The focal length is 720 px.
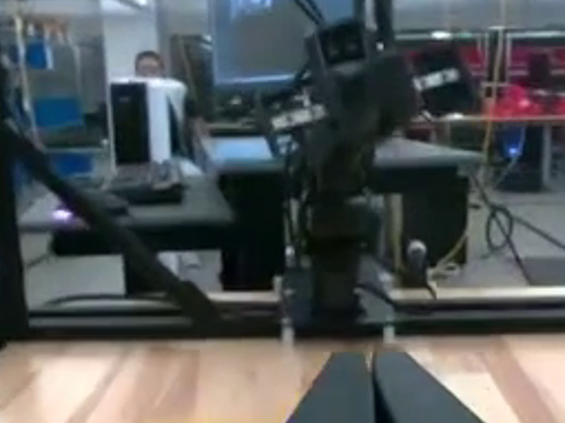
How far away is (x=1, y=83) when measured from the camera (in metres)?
0.78

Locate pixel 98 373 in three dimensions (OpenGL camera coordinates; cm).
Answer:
(-18.8, -16.5, -73.2)

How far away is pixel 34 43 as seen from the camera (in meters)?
4.81

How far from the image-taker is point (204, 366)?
0.74 metres

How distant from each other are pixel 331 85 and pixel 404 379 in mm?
536

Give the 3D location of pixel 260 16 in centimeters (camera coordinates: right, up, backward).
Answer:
(-4.1, 35.8, -137.4)

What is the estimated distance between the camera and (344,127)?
2.002 ft

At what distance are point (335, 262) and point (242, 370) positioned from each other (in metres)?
0.16

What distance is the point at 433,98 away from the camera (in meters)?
0.64

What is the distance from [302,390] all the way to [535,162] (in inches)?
200.56

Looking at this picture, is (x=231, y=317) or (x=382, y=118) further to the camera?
(x=231, y=317)

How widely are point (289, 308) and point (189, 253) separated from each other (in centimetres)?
56.5

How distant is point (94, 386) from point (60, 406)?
49 millimetres

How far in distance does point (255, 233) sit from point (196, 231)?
0.352 feet

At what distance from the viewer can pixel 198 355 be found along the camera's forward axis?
0.77 meters

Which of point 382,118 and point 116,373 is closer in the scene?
point 382,118

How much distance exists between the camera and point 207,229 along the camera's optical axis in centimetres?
131.1

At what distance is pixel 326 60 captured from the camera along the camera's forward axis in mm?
662

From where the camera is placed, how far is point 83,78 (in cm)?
507.7

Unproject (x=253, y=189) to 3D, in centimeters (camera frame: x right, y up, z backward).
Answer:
(-5.1, 3.7, -128.7)
